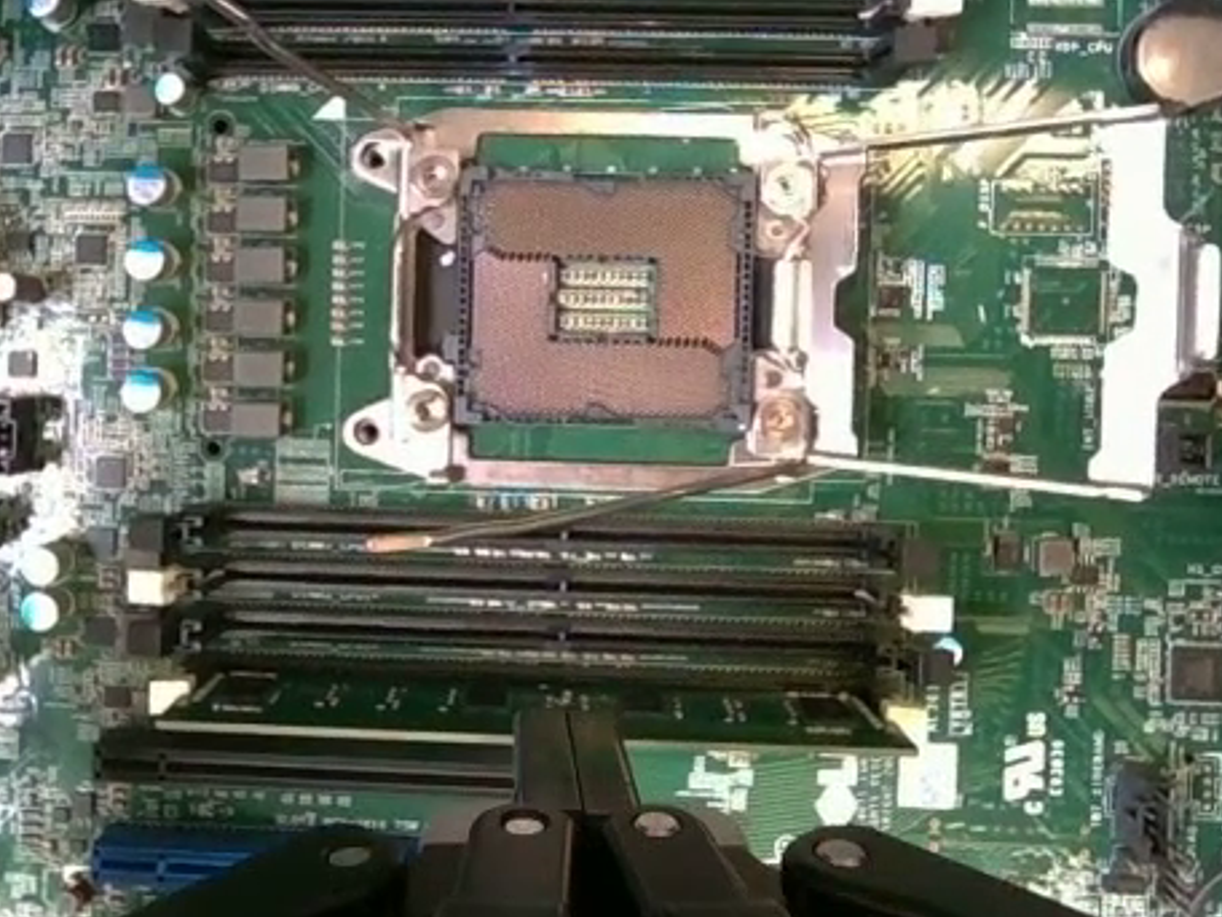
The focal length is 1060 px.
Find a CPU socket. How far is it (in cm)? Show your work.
Pixel: (612, 309)
Endpoints: (395, 295), (831, 304)
Apparent size = √((831 - 395)² + (304 - 295)²) = 436 px
Physical size ≈ 8.5 cm
Distance = focal length × physical size / apparent size = 1060 × 8.5 / 436 = 20.7 cm
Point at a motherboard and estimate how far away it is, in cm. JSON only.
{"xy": [893, 202], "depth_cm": 21.2}
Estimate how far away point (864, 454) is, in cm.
21.1
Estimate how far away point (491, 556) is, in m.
0.21
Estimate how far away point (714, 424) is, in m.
0.21
